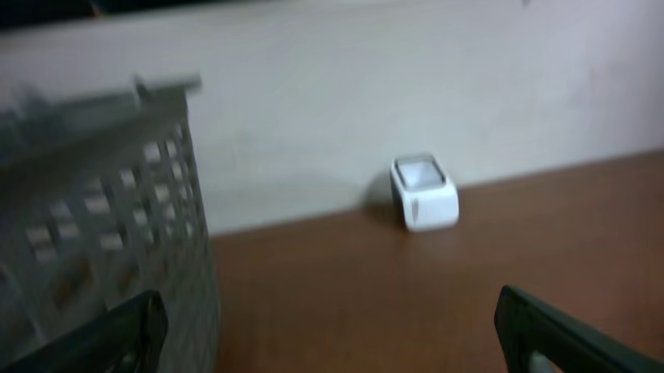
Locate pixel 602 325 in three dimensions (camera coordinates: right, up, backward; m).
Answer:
(0.268, -0.138, -0.332)

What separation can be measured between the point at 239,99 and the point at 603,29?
0.685 metres

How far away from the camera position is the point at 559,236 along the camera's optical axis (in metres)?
0.481

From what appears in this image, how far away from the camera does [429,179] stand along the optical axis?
558 mm

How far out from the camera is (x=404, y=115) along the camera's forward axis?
2.048 feet

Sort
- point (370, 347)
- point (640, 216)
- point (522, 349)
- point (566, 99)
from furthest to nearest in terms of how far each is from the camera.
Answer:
1. point (566, 99)
2. point (640, 216)
3. point (370, 347)
4. point (522, 349)

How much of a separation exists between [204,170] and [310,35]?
11.64 inches

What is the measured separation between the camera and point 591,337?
68 millimetres

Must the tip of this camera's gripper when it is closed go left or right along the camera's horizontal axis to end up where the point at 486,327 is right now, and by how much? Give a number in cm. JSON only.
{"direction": "right", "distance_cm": 16.0}

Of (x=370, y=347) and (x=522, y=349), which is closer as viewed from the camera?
(x=522, y=349)

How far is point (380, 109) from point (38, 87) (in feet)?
1.814

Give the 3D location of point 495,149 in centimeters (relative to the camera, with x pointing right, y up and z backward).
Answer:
(32.7, 7.6, -67.9)

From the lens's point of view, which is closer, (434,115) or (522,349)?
(522,349)

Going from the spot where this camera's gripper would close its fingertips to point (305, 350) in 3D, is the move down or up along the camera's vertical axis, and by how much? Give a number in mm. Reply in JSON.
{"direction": "down", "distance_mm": 139}

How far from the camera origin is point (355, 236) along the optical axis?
556 millimetres

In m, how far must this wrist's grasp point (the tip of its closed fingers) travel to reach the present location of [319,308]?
0.337

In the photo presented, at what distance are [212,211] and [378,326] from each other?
0.395 metres

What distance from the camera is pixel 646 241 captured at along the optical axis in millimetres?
445

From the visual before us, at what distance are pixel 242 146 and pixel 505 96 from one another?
0.505 m

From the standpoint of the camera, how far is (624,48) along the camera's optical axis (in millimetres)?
645

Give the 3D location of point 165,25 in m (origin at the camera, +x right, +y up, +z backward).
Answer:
(-0.260, 0.251, -0.516)

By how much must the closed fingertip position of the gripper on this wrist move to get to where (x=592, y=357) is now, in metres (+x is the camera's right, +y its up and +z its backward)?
(0.050, 0.002, 0.033)

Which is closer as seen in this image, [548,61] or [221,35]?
[221,35]

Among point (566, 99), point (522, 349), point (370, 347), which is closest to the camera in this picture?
point (522, 349)

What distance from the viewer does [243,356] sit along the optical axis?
35.6 centimetres

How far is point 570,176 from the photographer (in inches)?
26.16

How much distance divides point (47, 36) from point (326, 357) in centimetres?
60.2
